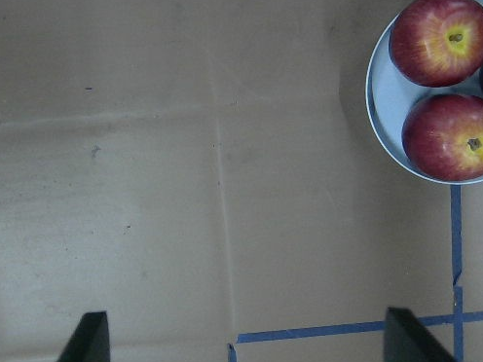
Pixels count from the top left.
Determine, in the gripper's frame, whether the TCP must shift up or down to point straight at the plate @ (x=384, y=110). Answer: up
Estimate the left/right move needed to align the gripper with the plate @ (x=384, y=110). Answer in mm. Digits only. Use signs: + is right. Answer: 154
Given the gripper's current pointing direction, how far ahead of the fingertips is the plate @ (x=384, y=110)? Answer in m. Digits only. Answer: 0.281
